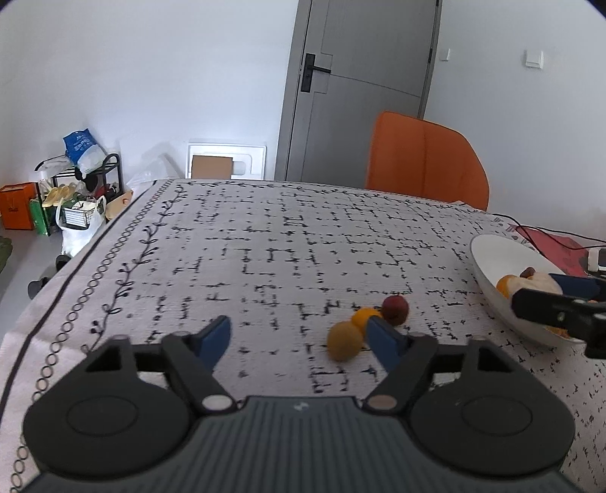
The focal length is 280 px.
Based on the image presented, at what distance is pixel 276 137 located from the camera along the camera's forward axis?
1535 millimetres

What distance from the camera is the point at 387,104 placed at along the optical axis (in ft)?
4.849

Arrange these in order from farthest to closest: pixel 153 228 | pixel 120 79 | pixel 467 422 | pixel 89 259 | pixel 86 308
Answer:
1. pixel 120 79
2. pixel 153 228
3. pixel 89 259
4. pixel 86 308
5. pixel 467 422

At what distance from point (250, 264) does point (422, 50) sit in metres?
1.819

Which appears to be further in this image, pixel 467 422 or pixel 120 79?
pixel 120 79

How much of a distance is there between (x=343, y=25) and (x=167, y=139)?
1223 mm

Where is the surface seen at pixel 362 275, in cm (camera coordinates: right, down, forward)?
(5.8, 2.1, 26.0)

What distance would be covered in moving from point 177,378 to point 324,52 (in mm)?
1674

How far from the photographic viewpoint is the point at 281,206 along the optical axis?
0.378 metres

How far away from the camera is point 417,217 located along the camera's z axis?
407mm

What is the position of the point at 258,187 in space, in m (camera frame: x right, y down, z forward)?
(-0.065, -0.101, 0.425)

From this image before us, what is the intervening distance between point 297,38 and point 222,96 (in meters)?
0.533

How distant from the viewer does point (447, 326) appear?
0.723 feet

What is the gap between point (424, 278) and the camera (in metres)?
0.273

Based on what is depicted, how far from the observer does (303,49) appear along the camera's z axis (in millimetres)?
1252

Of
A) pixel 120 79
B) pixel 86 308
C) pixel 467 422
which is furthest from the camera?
pixel 120 79

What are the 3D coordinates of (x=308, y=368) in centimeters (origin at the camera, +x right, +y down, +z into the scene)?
(0.5, 7.5, 17.3)

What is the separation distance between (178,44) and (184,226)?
4.958 ft

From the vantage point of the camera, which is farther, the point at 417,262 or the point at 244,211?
the point at 244,211

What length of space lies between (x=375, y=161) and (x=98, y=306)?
0.633 meters

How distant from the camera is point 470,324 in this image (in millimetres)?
224

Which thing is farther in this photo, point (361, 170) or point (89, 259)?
point (361, 170)

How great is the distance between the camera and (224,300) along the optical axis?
20.8 cm
